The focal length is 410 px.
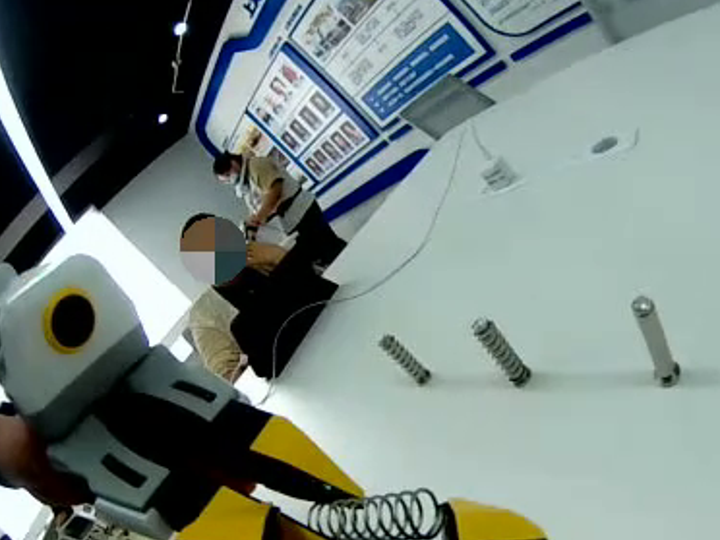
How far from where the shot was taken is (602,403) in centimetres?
19.7

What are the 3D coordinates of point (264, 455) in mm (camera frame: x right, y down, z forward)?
(-36, 68, 136)

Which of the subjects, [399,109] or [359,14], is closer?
[359,14]

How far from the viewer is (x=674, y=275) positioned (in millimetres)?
217

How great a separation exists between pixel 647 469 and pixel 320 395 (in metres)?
0.395

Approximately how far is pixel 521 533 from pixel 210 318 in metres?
1.288

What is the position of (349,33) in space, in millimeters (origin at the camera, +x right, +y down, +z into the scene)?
(-73, -1614, 2437)

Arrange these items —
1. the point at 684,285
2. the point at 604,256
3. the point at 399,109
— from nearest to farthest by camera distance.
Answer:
the point at 684,285, the point at 604,256, the point at 399,109

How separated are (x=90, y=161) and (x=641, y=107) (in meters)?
4.351

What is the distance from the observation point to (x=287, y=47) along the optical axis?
9.212 ft

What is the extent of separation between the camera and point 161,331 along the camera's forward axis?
13.212 feet

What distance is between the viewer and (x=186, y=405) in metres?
0.157

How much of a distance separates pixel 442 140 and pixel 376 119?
6.180 ft

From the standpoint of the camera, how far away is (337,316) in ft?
2.186

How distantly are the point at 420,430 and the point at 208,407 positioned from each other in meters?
0.195

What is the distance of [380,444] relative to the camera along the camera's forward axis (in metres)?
0.324

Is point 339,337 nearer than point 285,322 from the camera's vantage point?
Yes

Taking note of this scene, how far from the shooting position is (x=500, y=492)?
0.202 m

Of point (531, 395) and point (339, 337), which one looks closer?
point (531, 395)

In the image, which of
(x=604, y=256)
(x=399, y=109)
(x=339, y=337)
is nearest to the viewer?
(x=604, y=256)

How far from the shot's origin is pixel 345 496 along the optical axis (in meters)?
0.127

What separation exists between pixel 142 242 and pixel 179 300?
0.812m

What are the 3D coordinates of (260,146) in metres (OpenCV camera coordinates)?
(-1.022, -1.298, 4.002)
